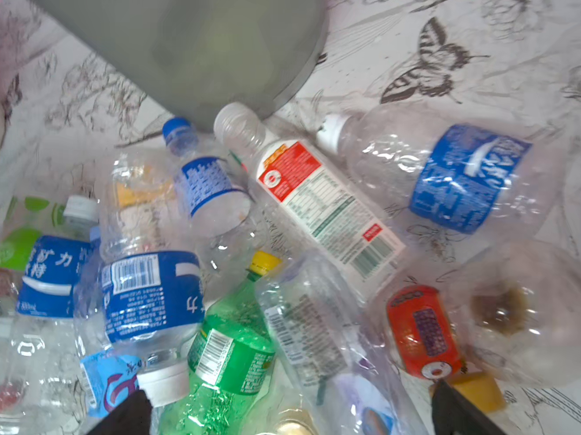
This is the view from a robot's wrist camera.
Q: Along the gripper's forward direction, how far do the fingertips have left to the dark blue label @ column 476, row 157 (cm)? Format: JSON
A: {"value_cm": 12.2}
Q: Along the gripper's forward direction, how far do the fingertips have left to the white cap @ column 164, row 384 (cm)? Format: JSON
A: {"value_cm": 6.7}
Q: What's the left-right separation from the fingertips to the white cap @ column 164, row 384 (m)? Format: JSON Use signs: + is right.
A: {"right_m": -0.081}
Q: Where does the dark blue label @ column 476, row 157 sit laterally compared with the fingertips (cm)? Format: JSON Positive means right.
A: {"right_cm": 11.2}
